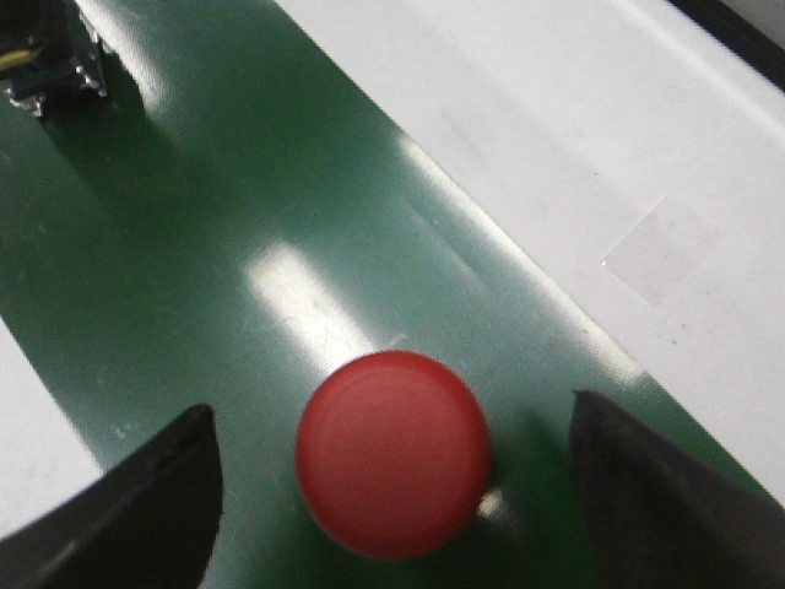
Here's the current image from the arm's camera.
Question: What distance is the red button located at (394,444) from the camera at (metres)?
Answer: 0.125

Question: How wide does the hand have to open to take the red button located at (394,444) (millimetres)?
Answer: 41

